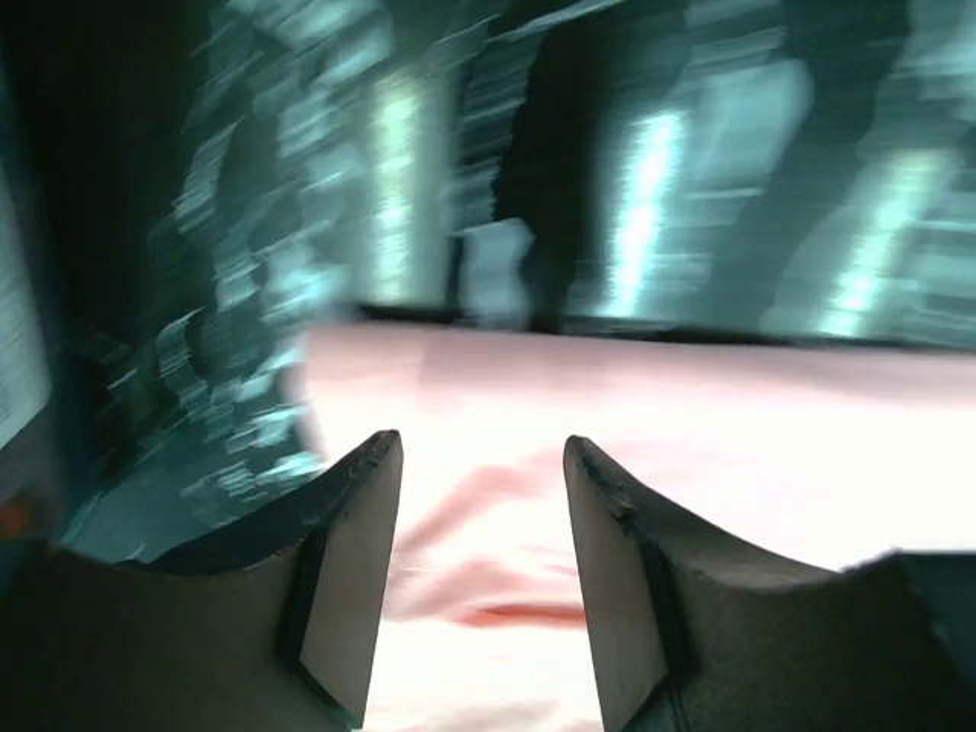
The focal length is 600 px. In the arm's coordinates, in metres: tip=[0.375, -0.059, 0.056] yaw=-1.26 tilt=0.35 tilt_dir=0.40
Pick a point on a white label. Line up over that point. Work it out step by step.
White label: pixel (25, 382)
Where the gripper would land: (488, 368)
Offset right in the image: about -0.123 m
Offset up in the image: about 0.009 m (measured in the arm's xy plane; from this camera angle, the point appears below the landing spot)
Image right, in the arm's axes = (cos(yaw), sin(yaw)) = (cos(-1.26), sin(-1.26)) = (0.306, -0.952)
Image up, in the arm's axes = (-sin(yaw), cos(yaw)) = (0.952, 0.306)
Move = offset right * image right + offset up * image up = -0.123 * (0.306, -0.952) + 0.009 * (0.952, 0.306) = (-0.029, 0.120) m
Goal = tip + move = (0.375, -0.059) + (-0.029, 0.120) = (0.346, 0.061) m
Distance to move = sqrt((-0.029)^2 + 0.120^2) = 0.123 m
Lined up already (within 0.02 m)? 0.123 >= 0.02, so no
